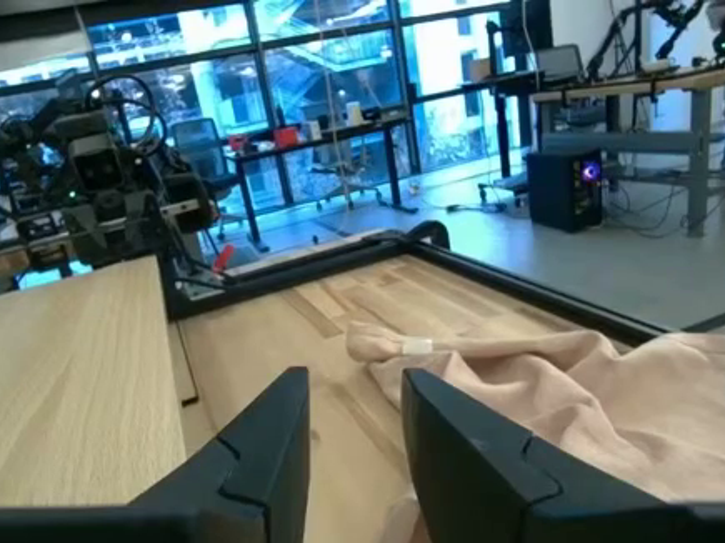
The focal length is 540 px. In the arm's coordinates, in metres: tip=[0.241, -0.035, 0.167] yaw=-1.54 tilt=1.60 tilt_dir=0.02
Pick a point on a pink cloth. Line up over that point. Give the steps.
Pink cloth: pixel (707, 415)
Where the gripper would land: below the picture
Gap right in the picture ≈ 0.217 m
Gap up in the picture ≈ 0.208 m
Picture right, in the arm's axes = (cos(yaw), sin(yaw)) = (cos(-1.54), sin(-1.54)) = (0.031, -1.000)
Picture up, in the arm's axes = (-sin(yaw), cos(yaw)) = (1.000, 0.031)
Move = gap right · picture right + gap up · picture up = 0.217 · (0.031, -1.000) + 0.208 · (1.000, 0.031) = (0.215, -0.211) m
New position = tip + move = (0.241, -0.035) + (0.215, -0.211) = (0.456, -0.246) m
Distance to move = √(0.215² + (-0.211)²) = 0.301 m
Lined up already (within 0.02 m)? 0.301 ≥ 0.02, so no
